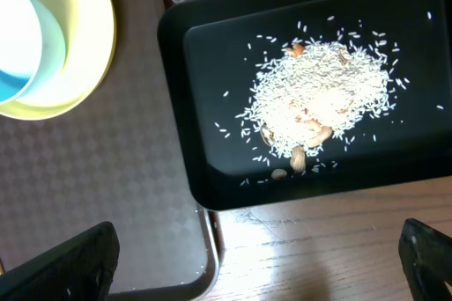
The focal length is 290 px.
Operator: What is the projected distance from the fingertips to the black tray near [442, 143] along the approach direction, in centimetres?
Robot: 18.1 cm more.
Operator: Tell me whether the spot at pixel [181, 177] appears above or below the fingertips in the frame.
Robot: The spot at pixel [181, 177] appears above the fingertips in the frame.
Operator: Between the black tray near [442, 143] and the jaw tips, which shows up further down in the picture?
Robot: The jaw tips are further down in the picture.
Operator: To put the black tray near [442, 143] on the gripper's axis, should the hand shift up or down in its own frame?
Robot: It's down.
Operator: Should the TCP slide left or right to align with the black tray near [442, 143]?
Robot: It's right for the black tray near [442, 143].
